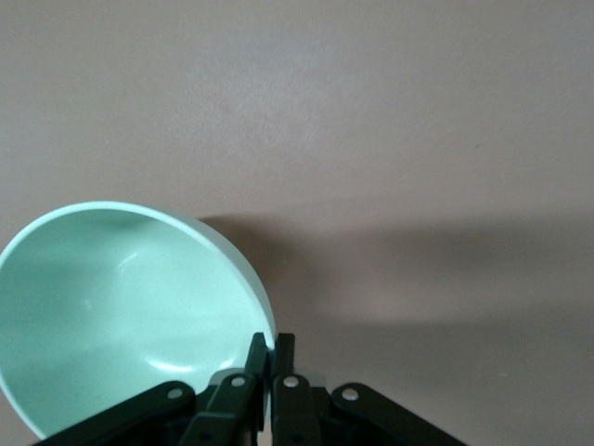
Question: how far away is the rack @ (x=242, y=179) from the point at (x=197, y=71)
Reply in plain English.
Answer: I don't see a rack.

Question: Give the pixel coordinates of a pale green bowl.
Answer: (x=122, y=316)

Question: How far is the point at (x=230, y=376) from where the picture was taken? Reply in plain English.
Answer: The estimated depth of the point at (x=230, y=376) from the camera is 12 cm.

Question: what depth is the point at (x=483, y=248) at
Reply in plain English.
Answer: The camera sees the point at (x=483, y=248) at a depth of 19 cm.

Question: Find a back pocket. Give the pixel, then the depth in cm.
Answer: I can't see the back pocket here.

